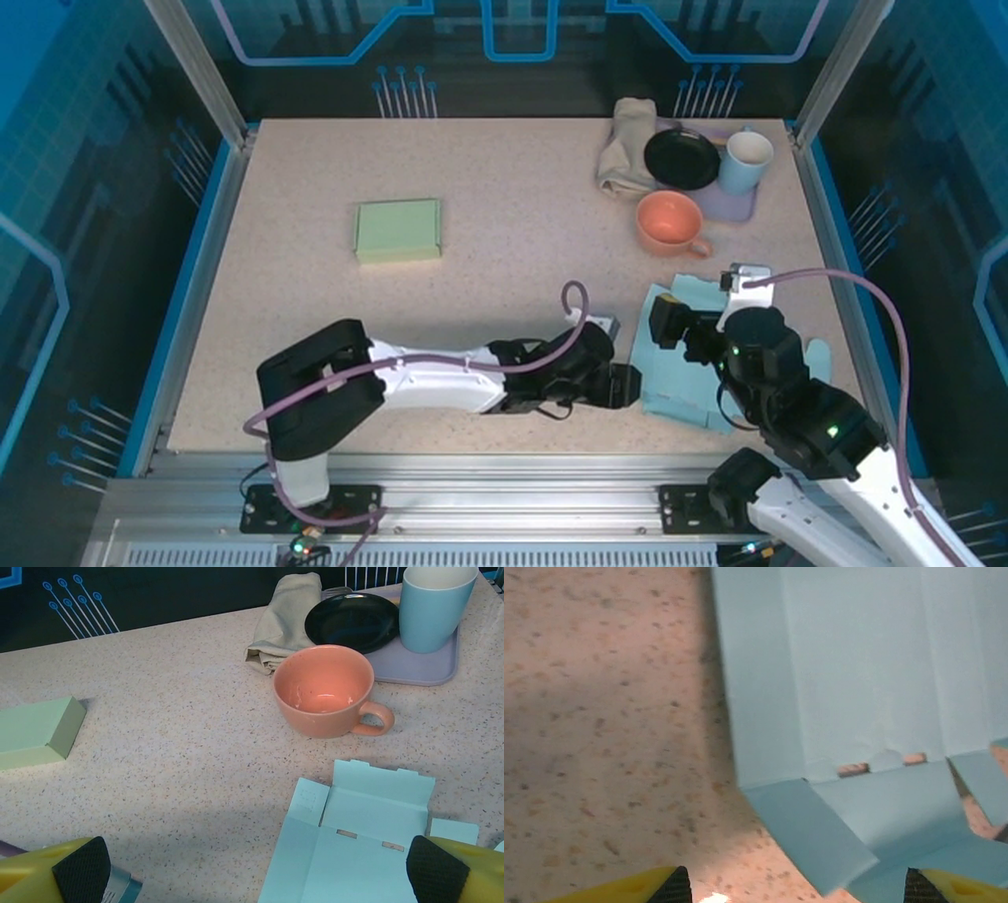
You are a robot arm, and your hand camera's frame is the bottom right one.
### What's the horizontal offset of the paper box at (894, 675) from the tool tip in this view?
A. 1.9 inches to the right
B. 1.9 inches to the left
A. 1.9 inches to the right

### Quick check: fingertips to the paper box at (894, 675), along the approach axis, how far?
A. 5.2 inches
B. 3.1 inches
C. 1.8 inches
A. 5.2 inches

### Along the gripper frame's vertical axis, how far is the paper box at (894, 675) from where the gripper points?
0.5 inches up

